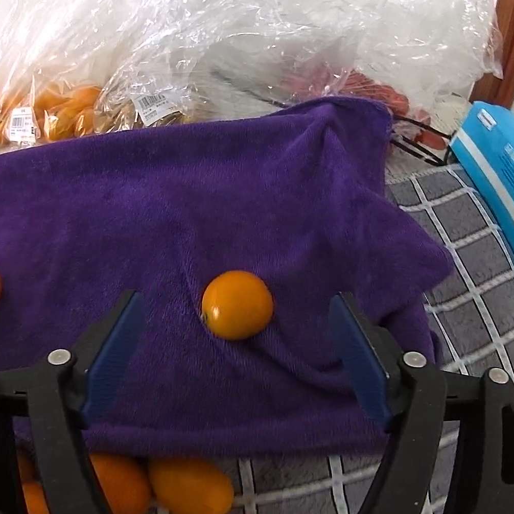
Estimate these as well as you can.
The purple towel located at (x=280, y=196) is staying where it is; to get the yellow fruit located at (x=237, y=304) there, must it go farther from the camera or closer to it? -> farther
Picture-wise, does getting the purple towel located at (x=280, y=196) to the yellow fruit located at (x=237, y=304) require moving it down or up? -> down
Is the yellow fruit located at (x=237, y=304) too wide for the fingers, given they open to 20 mm? -> yes
